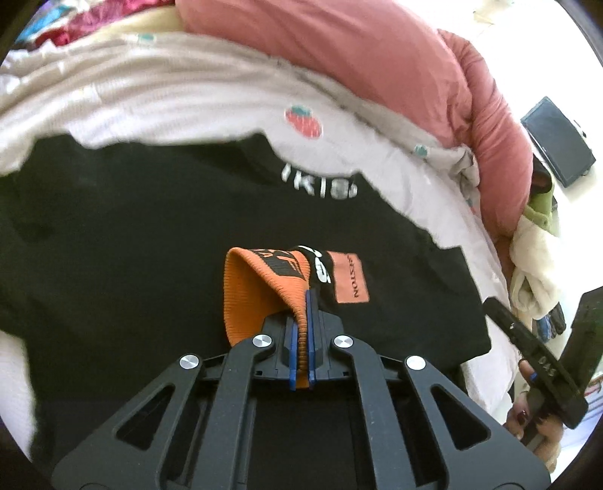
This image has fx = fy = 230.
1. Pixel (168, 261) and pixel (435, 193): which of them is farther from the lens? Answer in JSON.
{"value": "pixel (435, 193)"}
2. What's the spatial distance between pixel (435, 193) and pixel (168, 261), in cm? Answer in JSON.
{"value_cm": 45.4}
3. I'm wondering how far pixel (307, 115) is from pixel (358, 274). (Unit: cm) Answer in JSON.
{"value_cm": 23.9}
